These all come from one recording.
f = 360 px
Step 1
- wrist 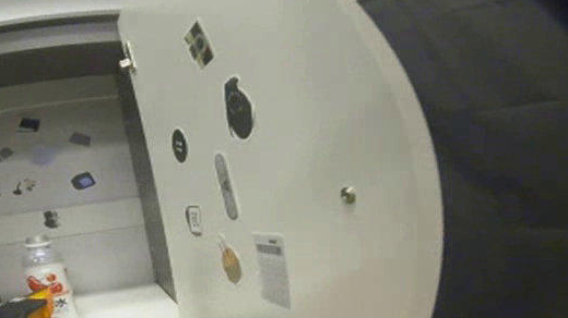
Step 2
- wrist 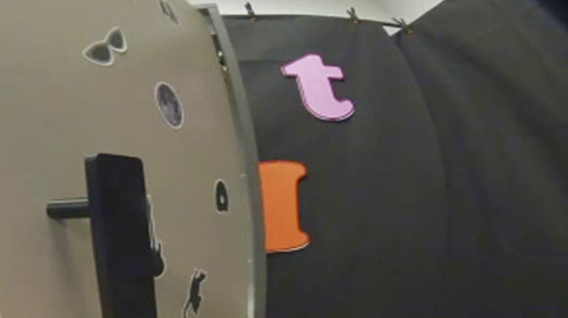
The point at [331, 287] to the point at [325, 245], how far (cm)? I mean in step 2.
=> 15.5 cm
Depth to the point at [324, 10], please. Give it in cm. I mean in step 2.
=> 177.3 cm
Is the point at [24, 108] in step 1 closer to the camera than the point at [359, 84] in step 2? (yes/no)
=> yes
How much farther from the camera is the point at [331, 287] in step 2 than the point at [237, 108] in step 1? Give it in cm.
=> 80.3 cm
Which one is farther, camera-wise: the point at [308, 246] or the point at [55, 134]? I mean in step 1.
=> the point at [55, 134]
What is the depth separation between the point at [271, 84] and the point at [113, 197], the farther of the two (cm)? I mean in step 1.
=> 52.7 cm
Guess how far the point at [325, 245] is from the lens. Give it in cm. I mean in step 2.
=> 106.5 cm
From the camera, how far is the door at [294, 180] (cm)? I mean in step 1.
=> 19.9 cm
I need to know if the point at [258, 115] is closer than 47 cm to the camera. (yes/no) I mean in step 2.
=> no
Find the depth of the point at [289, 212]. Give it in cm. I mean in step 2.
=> 106.3 cm
